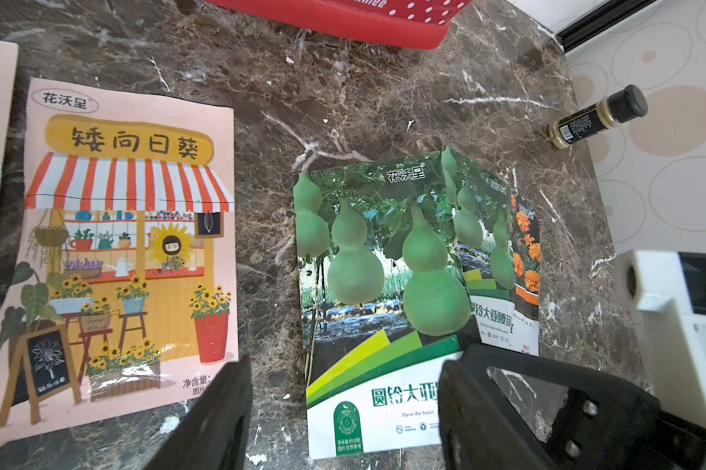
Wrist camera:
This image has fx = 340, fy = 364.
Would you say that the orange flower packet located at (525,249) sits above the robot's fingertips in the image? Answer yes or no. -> Yes.
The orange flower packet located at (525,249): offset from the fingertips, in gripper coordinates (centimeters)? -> It's 21.6 centimeters right, 14.8 centimeters down and 25.9 centimeters forward in the gripper's frame.
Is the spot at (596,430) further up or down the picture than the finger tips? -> The spot at (596,430) is further down in the picture.
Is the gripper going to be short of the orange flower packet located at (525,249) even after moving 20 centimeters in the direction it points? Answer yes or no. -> yes
